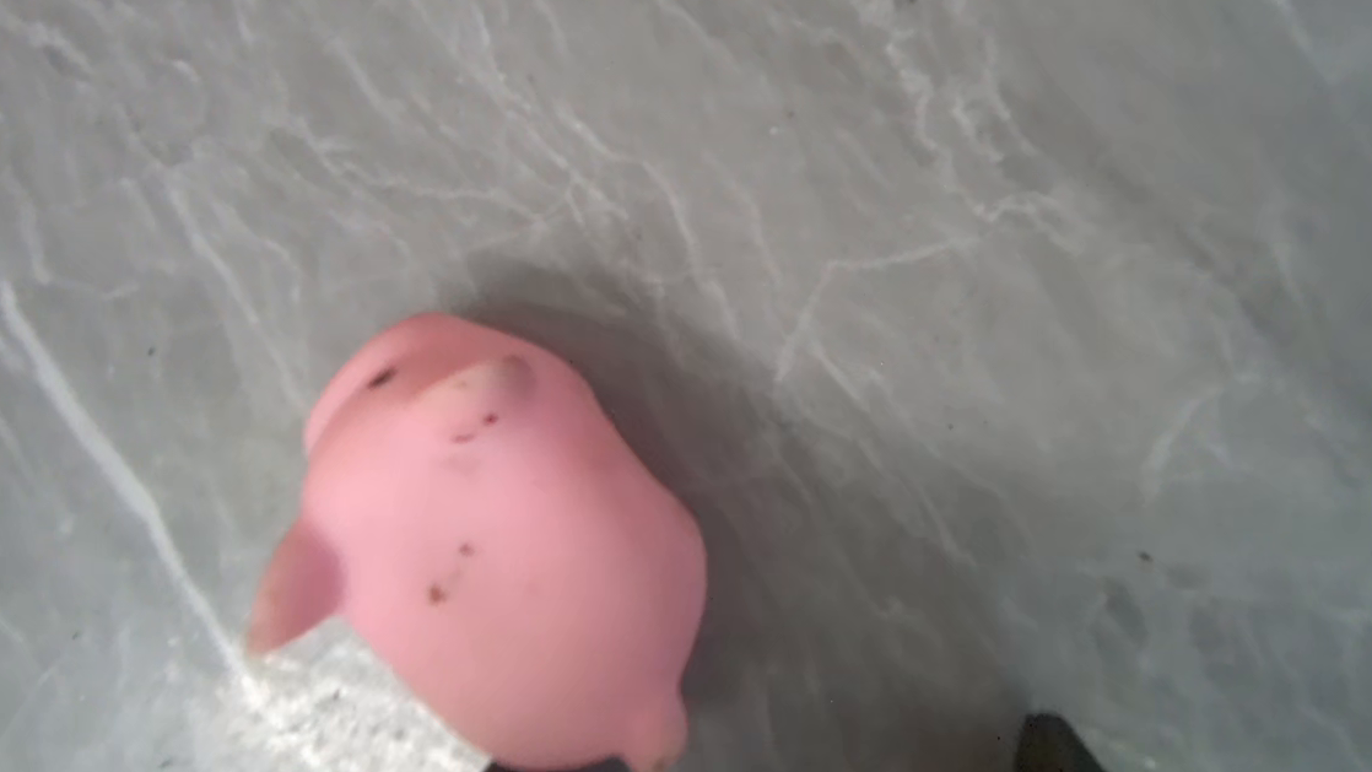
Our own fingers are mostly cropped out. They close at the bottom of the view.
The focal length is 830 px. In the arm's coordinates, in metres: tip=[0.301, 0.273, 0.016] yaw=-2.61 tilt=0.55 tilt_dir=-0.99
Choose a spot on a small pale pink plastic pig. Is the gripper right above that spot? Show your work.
Small pale pink plastic pig: at (490, 533)
Spot straight below the gripper: (784, 740)
Gap right in the image ≈ -0.027 m
Gap up in the image ≈ 0.027 m
Image right, in the arm's axes = (cos(yaw), sin(yaw)) = (cos(-2.61), sin(-2.61)) = (-0.862, -0.507)
Image up, in the arm's axes = (-sin(yaw), cos(yaw)) = (0.507, -0.862)
Move = gap right × image right + gap up × image up = -0.027 × (-0.862, -0.507) + 0.027 × (0.507, -0.862) = (0.037, -0.010) m
Goal = tip + move = (0.301, 0.273) + (0.037, -0.010) = (0.338, 0.263) m
Distance to move = √(0.037² + (-0.010)²) = 0.038 m
Lined up (within 0.02 m)? 0.038 ≥ 0.02, so no
